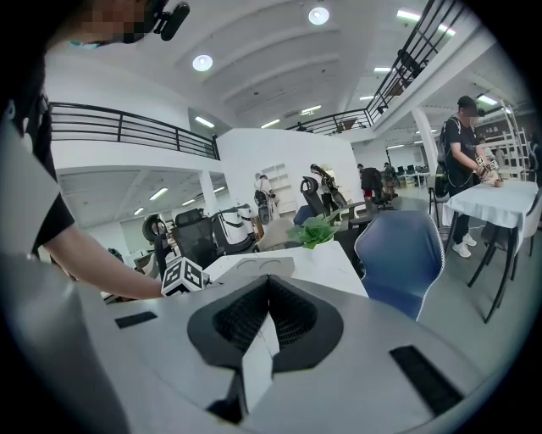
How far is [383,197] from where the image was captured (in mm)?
2156

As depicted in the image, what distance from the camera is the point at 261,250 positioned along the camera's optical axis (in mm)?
1264

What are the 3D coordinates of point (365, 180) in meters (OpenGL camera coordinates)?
(2.099, 0.768, -2.426)

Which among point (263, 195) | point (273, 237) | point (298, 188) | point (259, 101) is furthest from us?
point (259, 101)

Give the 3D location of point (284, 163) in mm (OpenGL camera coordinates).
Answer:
(366, 1392, -3309)

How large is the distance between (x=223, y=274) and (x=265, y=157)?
3.51 m

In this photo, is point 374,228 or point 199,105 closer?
point 374,228

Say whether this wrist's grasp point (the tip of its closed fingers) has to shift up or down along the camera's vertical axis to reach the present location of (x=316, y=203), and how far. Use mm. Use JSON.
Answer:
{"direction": "up", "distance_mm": 151}

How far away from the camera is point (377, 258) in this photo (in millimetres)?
538

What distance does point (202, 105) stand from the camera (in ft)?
11.43

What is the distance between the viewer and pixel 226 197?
569.3 centimetres

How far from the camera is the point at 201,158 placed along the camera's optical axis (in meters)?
3.21

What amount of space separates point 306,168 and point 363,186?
1494 mm

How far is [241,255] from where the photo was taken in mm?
731

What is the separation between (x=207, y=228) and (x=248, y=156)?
2.88m

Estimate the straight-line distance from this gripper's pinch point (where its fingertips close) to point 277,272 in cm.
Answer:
30.7

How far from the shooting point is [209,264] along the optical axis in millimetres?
1369

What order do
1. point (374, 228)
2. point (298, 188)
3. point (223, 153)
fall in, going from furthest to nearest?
point (223, 153)
point (298, 188)
point (374, 228)

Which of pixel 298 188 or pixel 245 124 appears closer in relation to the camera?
pixel 298 188

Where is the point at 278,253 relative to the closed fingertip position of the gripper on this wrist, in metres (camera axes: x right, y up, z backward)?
(0.042, -0.151, -0.534)

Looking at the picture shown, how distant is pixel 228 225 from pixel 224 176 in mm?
1997

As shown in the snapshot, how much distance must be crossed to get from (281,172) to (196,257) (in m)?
2.83

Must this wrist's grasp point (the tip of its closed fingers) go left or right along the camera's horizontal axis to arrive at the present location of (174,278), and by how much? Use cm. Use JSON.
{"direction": "left", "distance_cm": 18.0}

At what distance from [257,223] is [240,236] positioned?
0.63 meters

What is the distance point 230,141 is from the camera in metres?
3.76

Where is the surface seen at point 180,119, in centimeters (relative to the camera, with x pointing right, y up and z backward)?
(-273.6, 288.0, -282.5)

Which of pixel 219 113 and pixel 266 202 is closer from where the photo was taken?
pixel 266 202
